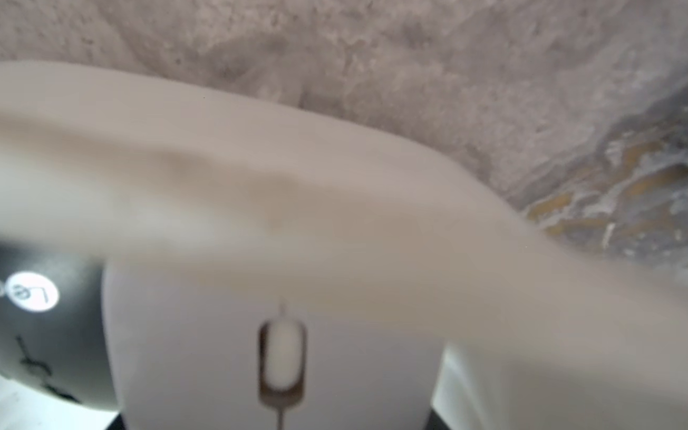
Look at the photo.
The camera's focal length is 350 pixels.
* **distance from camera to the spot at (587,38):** 7.9 centimeters.
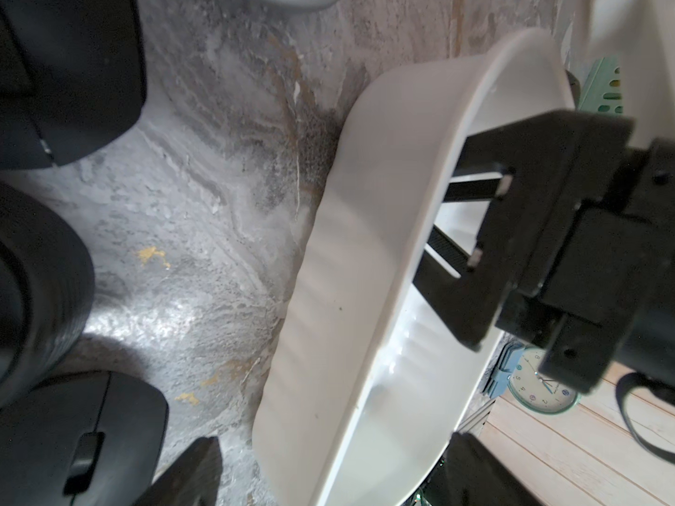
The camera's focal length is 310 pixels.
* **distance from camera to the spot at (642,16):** 9.5 centimeters.
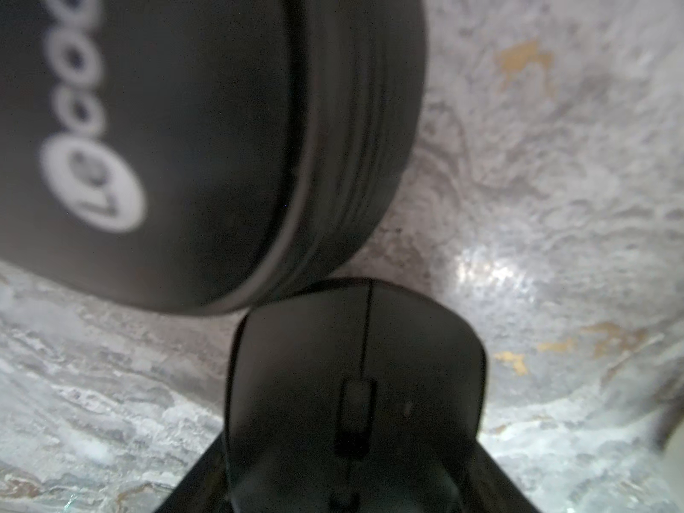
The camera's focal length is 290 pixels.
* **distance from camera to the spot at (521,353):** 7.9 centimeters.
